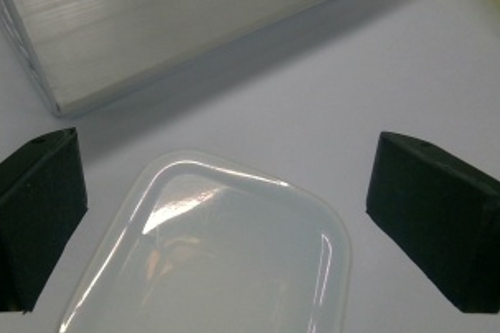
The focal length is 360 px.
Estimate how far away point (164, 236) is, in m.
0.23
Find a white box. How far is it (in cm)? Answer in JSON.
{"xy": [216, 264], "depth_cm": 22.5}
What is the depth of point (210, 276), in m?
0.22
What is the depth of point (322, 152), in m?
0.28
